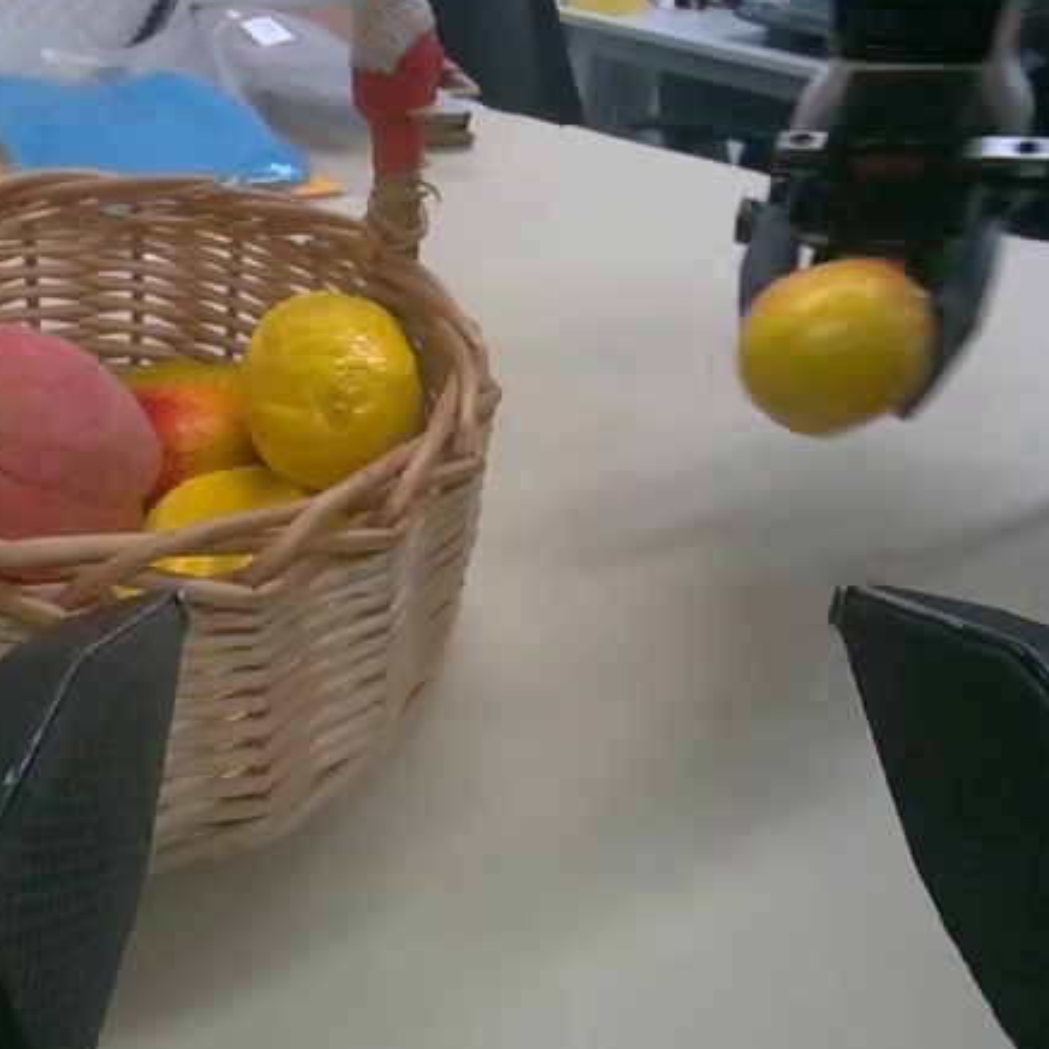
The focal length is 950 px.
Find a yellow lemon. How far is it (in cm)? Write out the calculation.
Pixel: (327, 380)
Edges: (247, 423), (406, 344)
Size in the image = sqrt((406 - 247)^2 + (423 - 344)^2) = 178 px
Real size: about 4.6 cm
Distance = focal length * real size / size in the image = 950 * 4.6 / 178 = 24.6 cm
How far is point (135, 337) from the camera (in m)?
0.327
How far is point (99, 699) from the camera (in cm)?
7.7
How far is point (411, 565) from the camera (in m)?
0.212
